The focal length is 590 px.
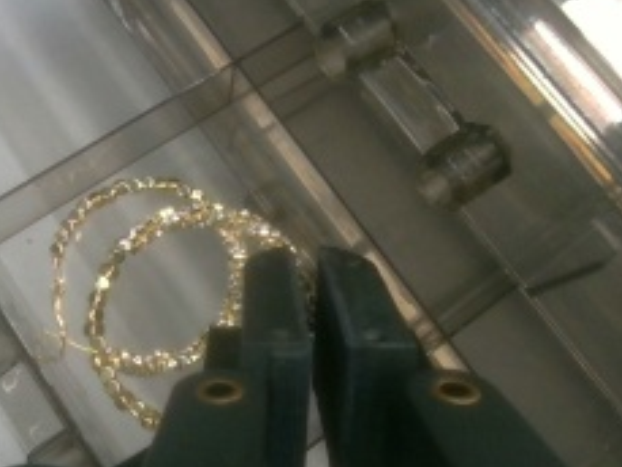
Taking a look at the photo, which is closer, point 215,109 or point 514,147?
point 514,147

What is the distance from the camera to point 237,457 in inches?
2.32

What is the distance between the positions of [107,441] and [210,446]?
0.096 m

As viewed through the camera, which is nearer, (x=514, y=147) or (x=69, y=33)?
(x=514, y=147)

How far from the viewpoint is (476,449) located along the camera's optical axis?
6.1 centimetres

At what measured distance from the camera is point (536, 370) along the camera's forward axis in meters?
0.170

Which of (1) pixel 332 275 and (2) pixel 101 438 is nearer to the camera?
(1) pixel 332 275

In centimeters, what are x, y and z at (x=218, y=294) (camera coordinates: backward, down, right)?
(-16.4, 1.7, -2.6)

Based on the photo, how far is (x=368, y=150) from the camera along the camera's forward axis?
17.8 cm

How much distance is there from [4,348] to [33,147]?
0.081 m

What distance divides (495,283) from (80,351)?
0.118m

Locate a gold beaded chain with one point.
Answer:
(139, 283)

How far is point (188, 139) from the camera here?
0.577 feet

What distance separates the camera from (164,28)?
15.9 centimetres

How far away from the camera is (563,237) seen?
0.298 feet

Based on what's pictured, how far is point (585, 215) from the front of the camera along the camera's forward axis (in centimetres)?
8.6

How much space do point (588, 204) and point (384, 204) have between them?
0.093m

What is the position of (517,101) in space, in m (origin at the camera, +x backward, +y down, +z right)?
(-0.084, -0.018, 0.028)
